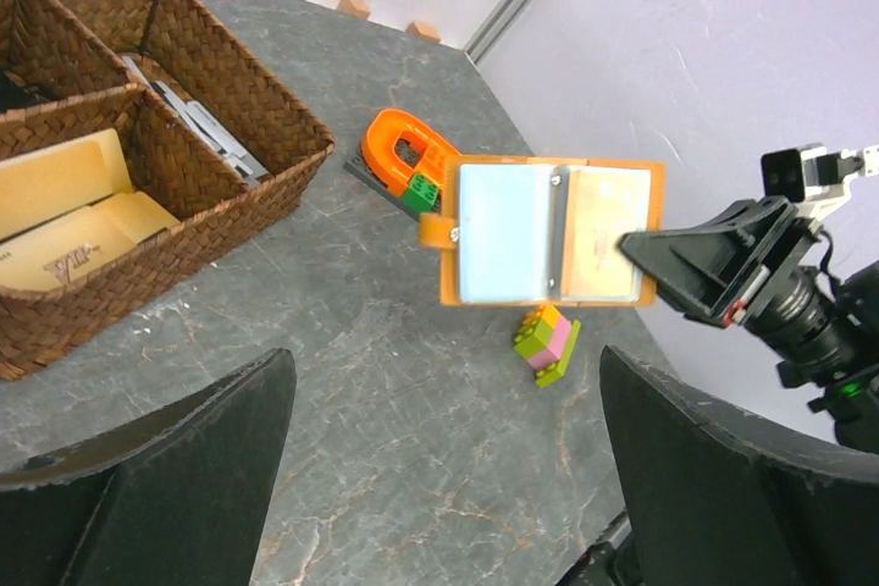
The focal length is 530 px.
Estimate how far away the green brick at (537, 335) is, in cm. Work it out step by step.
Actual size: about 4.3 cm
Endpoints: (514, 349), (550, 328)
Size in pixels = sqrt((550 - 514)^2 + (349 - 328)^2) = 42 px
Depth = focal length * actual size / size in pixels = 530 * 4.3 / 42 = 54.3 cm
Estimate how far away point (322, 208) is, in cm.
48.4
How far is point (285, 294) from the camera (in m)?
0.408
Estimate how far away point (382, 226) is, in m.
0.521
